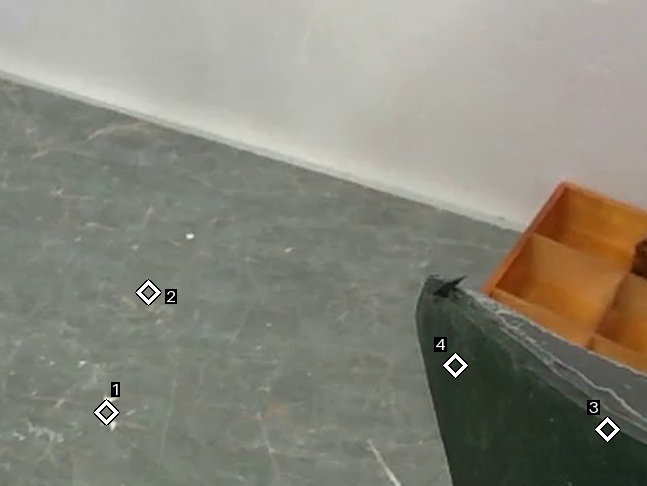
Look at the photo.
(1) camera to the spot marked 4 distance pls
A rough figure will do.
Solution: Approx. 135 mm
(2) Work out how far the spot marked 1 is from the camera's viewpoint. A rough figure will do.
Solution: Approx. 657 mm
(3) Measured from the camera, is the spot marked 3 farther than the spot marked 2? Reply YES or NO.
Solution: NO
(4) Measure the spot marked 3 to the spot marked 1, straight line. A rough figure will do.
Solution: Approx. 615 mm
